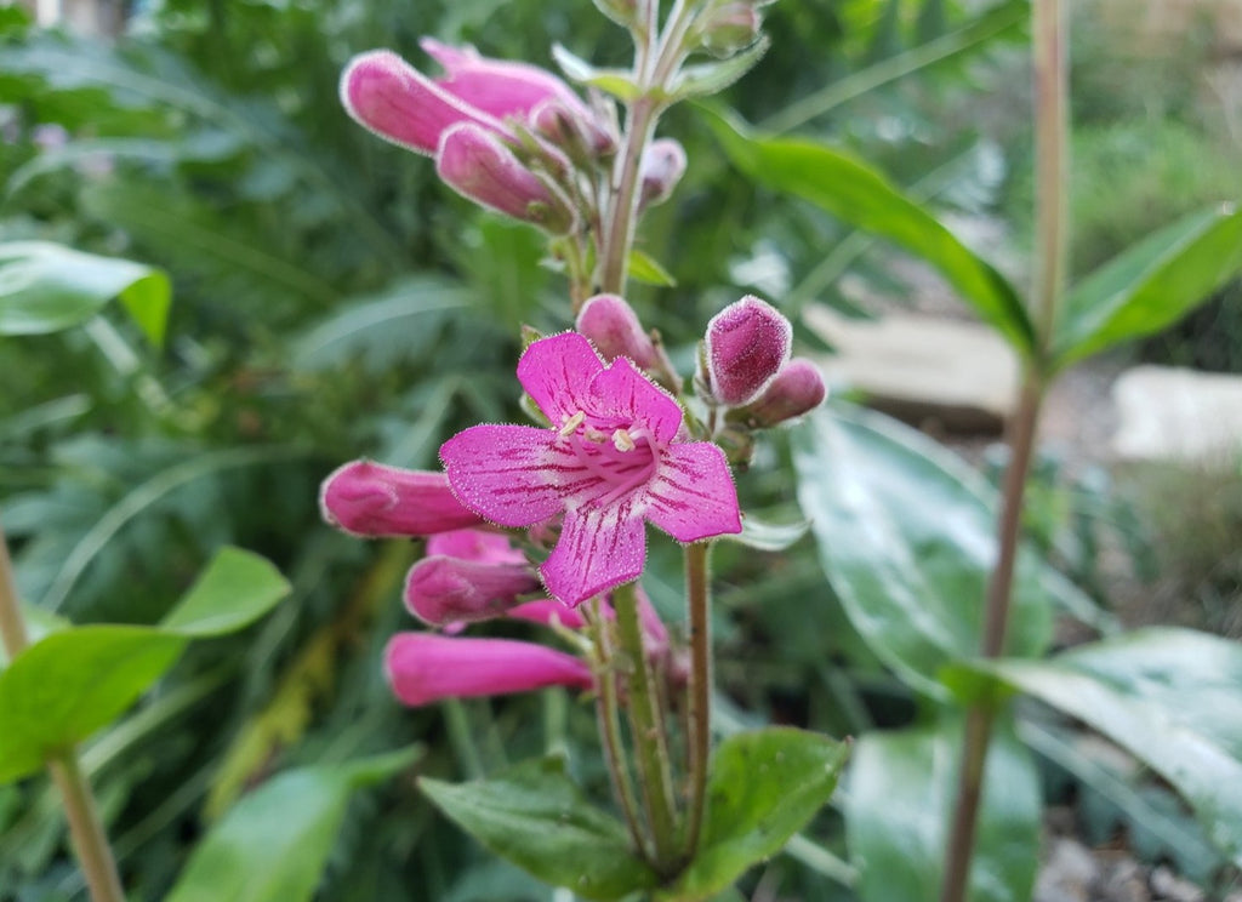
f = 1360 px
Give me the range from the camera to the green leaf at (876, 216). Answer in centimeters. Number only. 22
the depth at the open pink flower at (593, 469) (centimeters)? Number only. 14
How far from the camera would you say the deep pink bud at (473, 668) is (centimeters)? Number only. 17
What is the depth value of the cluster of flower buds at (502, 131) (centimeters)? Number only. 16
i need the depth for the hairy flower stem at (696, 691)
Answer in centimeters. Number only. 14
